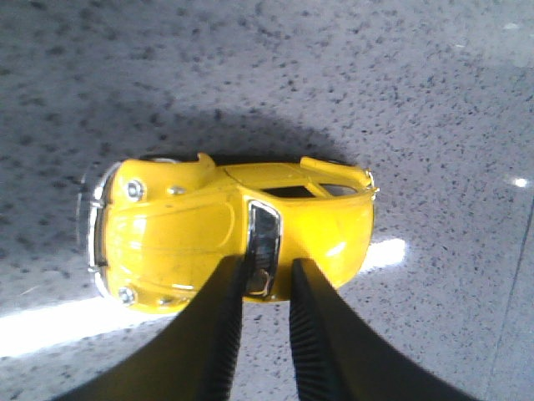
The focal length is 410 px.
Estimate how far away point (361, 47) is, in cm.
15.9
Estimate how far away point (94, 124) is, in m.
0.109
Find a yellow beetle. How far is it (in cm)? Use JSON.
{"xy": [168, 217], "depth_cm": 10.7}
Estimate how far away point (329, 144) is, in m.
0.163
